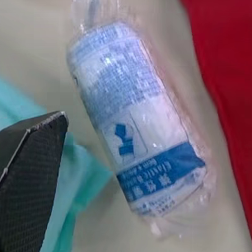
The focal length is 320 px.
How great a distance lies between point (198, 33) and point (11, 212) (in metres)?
0.10

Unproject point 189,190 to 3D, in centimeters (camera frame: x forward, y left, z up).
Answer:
(10.0, -2.0, -2.0)

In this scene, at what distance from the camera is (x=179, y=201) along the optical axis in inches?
3.95

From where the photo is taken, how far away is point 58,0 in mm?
127

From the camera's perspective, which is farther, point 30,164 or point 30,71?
point 30,71

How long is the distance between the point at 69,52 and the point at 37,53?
0.02m

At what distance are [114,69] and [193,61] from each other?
38 mm

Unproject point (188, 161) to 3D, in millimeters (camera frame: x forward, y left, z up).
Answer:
(99, -19, -11)

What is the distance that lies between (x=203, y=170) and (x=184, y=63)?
0.148 ft

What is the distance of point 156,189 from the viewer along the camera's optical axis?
0.10 meters

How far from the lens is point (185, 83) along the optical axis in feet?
0.40

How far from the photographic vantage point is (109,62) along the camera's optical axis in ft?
0.35

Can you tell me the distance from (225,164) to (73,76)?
2.47 inches

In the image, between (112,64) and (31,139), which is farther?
(112,64)

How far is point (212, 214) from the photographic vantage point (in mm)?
112

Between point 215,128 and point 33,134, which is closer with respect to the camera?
point 33,134

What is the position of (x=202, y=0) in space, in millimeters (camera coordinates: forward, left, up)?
(130, -32, 53)

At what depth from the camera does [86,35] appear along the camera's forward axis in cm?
10.9

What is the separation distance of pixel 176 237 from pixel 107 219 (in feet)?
0.08

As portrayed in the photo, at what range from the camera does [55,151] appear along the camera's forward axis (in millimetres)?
97

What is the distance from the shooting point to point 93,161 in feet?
0.36
